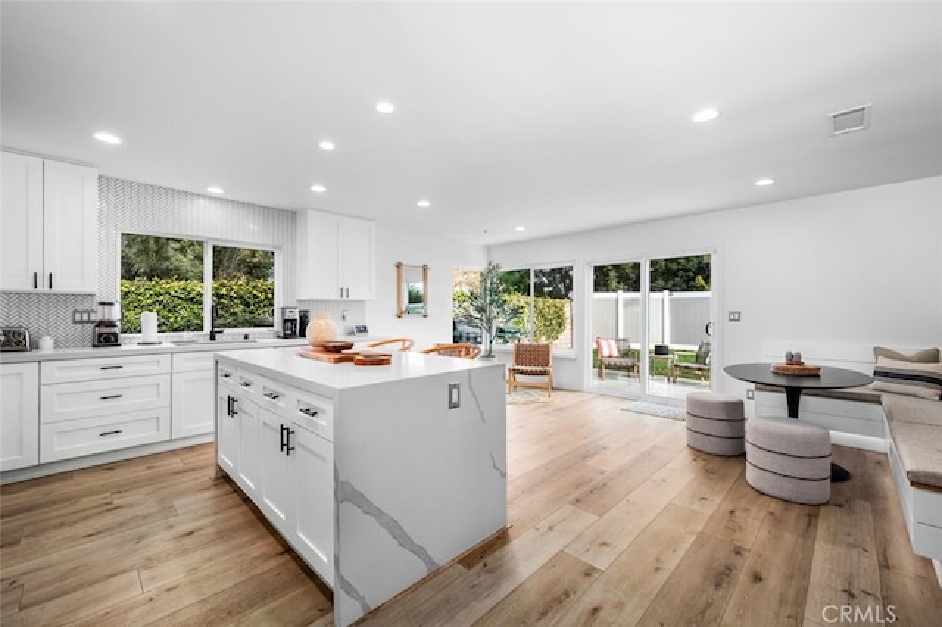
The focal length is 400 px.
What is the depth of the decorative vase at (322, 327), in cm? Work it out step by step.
Endpoints: (319, 313), (319, 346)
True size ~ 22.4 cm
Size in pixels = 346 - 313 = 33 px
Depth = focal length * true size / size in pixels = 400 * 22.4 / 33 = 271.5 cm
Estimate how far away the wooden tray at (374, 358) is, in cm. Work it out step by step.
Endpoints: (353, 359), (391, 359)
True size ~ 21.0 cm
Size in pixels = 391 - 353 = 38 px
Depth = focal length * true size / size in pixels = 400 * 21.0 / 38 = 221.1 cm
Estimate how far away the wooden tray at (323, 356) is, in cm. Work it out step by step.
Endpoints: (297, 353), (354, 358)
True size ~ 34.7 cm
Size in pixels = sqrt((354 - 297)**2 + (358 - 353)**2) = 57 px
Depth = focal length * true size / size in pixels = 400 * 34.7 / 57 = 243.5 cm
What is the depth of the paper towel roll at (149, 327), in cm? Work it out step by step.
Endpoints: (149, 311), (149, 344)
True size ~ 31.2 cm
Size in pixels = 344 - 311 = 33 px
Depth = focal length * true size / size in pixels = 400 * 31.2 / 33 = 378.2 cm
